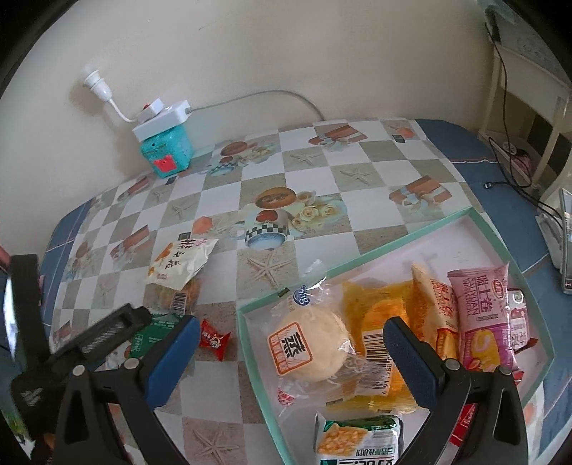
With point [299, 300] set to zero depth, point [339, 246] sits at 8.2 centimetres.
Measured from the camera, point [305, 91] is 33.1 centimetres away.
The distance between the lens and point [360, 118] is 38.4 centimetres.
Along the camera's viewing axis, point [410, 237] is 19.4 centimetres out.
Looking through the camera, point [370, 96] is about 34.0 centimetres away.
